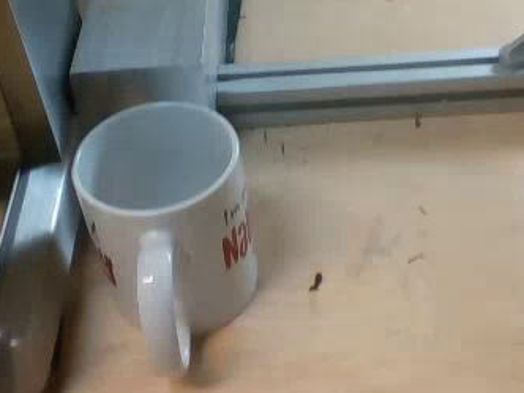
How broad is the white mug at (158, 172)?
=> 73 millimetres
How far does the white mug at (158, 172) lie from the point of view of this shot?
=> 503 millimetres
